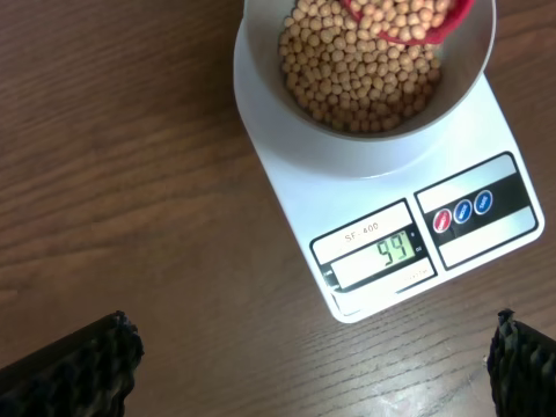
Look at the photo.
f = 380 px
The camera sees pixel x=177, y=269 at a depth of 270 millimeters.
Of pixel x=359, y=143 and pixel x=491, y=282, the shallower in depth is pixel x=359, y=143.
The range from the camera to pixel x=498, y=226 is 229 millimeters.
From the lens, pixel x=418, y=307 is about 250 millimeters away.
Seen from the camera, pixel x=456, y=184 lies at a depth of 228 millimeters.
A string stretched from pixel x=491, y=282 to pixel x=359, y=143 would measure 139 millimeters.
